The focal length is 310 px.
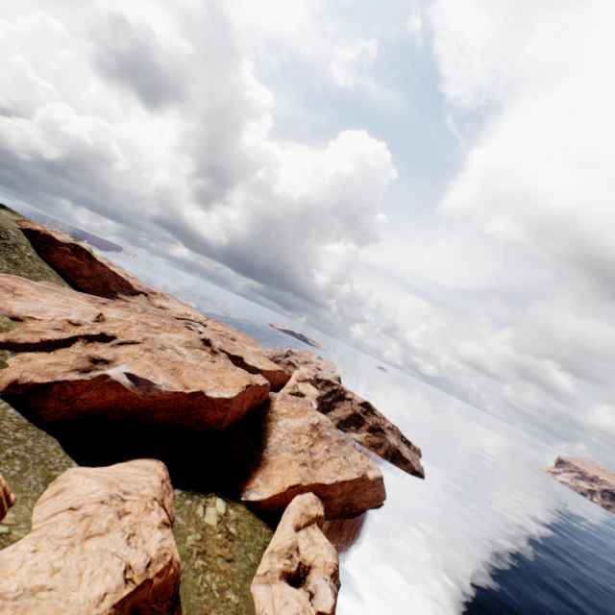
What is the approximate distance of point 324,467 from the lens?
45844 millimetres

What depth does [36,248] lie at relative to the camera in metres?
59.5

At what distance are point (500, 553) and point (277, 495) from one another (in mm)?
48825

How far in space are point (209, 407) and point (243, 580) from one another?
18.3 meters

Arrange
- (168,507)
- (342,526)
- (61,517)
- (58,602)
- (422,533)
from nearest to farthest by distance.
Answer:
(58,602), (61,517), (168,507), (342,526), (422,533)

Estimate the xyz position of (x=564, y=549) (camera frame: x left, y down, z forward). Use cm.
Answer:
(-6061, 5698, 7250)

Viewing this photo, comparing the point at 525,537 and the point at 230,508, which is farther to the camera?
the point at 525,537

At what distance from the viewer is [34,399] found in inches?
1093

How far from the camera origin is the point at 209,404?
39250mm

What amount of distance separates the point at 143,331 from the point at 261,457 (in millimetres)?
25553

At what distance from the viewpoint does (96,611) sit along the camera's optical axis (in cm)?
1538

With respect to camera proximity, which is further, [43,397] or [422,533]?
[422,533]

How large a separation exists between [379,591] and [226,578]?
20.4 meters

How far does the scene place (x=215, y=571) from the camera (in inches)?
1005

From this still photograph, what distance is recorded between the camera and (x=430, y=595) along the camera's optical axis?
38.3 m

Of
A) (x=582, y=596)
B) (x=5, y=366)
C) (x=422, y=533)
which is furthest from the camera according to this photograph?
(x=582, y=596)

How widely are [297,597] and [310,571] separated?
3779mm

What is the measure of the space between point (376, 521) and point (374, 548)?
6844 mm

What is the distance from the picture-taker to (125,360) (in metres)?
34.2

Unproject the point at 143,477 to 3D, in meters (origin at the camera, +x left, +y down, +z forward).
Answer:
(13.92, 14.41, 26.12)

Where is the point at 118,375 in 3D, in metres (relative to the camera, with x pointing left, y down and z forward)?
(19.07, 6.84, 31.06)

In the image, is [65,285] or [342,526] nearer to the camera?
[342,526]

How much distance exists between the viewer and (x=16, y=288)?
4153 cm
